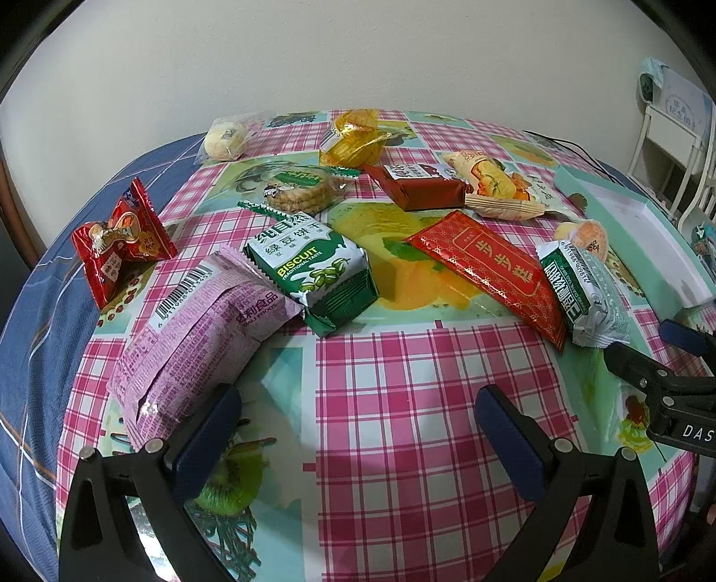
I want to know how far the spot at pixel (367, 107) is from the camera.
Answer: 42.6 cm
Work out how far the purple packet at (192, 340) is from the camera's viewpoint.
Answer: 8.9 cm
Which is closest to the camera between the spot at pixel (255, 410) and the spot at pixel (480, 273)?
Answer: The spot at pixel (255, 410)
